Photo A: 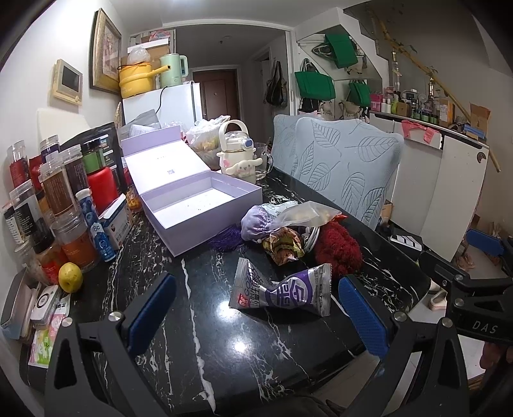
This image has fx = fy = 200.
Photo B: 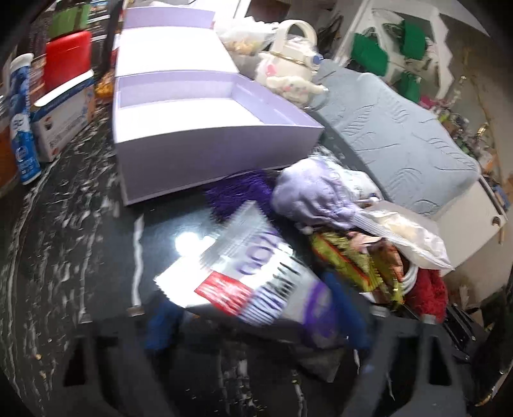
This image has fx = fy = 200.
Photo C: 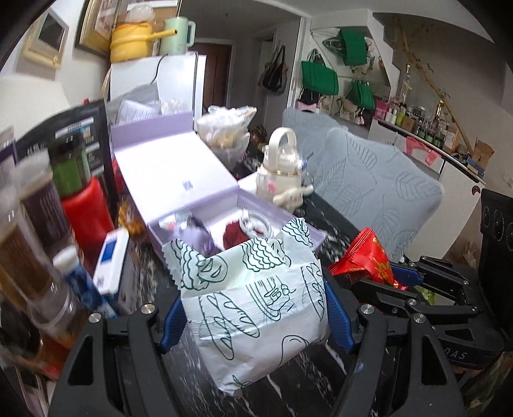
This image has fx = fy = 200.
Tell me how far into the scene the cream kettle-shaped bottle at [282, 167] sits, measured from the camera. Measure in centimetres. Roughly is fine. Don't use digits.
thirty-six centimetres
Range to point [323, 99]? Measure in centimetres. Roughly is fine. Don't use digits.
one hundred seventy-eight centimetres
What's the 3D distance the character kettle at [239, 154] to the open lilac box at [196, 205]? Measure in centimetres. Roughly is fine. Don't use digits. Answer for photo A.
seventeen centimetres
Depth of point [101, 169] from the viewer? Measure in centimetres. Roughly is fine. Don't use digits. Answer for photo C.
twenty-nine centimetres
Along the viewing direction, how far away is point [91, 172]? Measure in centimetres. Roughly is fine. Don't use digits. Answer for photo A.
thirty-four centimetres
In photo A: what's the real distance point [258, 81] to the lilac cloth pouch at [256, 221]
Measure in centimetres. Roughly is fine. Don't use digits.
three hundred thirty-eight centimetres
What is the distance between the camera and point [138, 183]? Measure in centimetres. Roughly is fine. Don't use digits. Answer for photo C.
thirty-three centimetres
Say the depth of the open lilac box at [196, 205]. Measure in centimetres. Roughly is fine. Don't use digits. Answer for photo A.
forty-nine centimetres
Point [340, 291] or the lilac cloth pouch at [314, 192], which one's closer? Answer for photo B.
point [340, 291]
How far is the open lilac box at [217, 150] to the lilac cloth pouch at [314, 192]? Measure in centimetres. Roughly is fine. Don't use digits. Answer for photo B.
nine centimetres
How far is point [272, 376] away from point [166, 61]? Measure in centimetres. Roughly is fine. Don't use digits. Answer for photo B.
forty-two centimetres
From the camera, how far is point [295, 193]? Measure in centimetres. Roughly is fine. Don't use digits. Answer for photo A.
fifty-two centimetres
